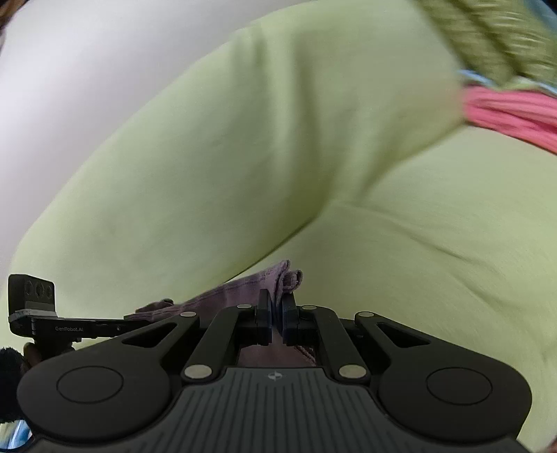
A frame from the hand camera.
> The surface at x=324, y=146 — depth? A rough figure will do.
Around 51 cm
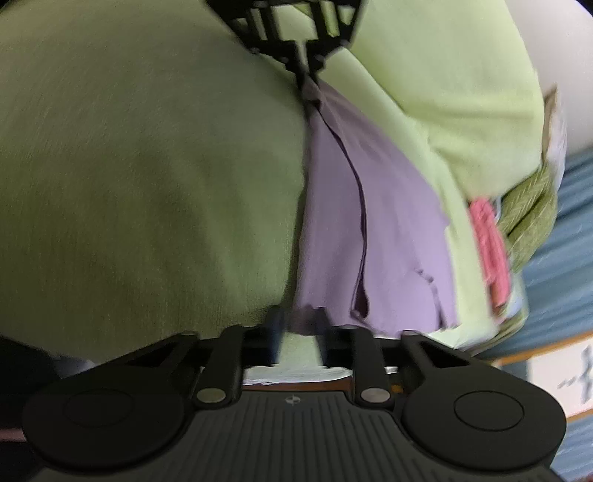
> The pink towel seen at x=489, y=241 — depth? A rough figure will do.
Around 82 cm
